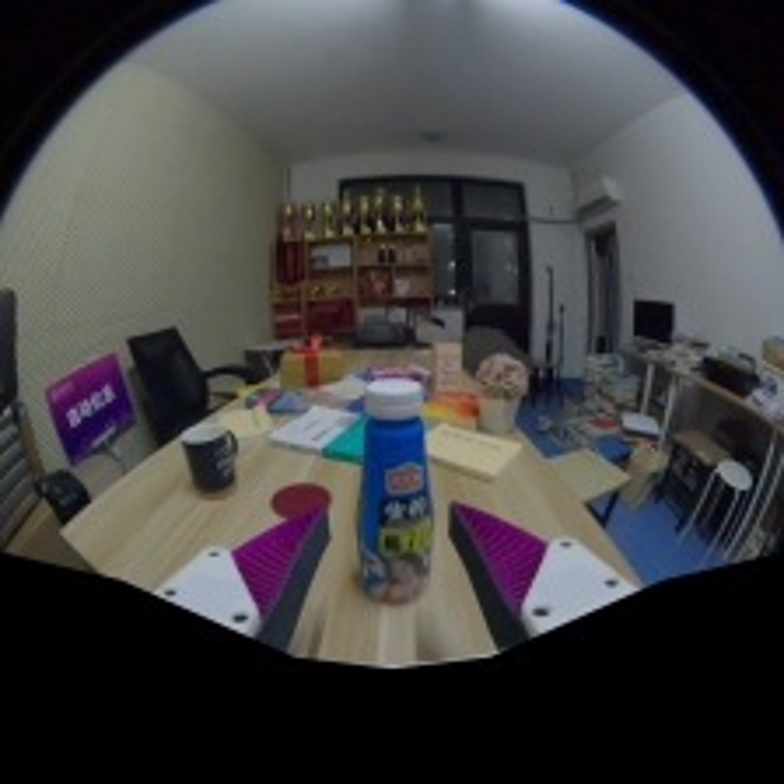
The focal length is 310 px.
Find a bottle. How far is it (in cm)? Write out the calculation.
Location: (397, 509)
Edge pixels: (362, 491), (428, 491)
Apparent span = 428 − 362 = 66 px
Physical span ≈ 5.1 cm
Depth = focal length × physical span ÷ apparent span = 310 × 5.1 ÷ 66 = 24.0 cm
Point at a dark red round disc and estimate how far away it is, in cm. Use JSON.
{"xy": [295, 498], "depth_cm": 41.9}
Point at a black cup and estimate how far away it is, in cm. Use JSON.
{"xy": [211, 449], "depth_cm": 38.0}
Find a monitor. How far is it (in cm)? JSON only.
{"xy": [649, 327], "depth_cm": 190.8}
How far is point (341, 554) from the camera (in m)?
0.313
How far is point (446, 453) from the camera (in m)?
0.538
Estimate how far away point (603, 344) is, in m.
3.250
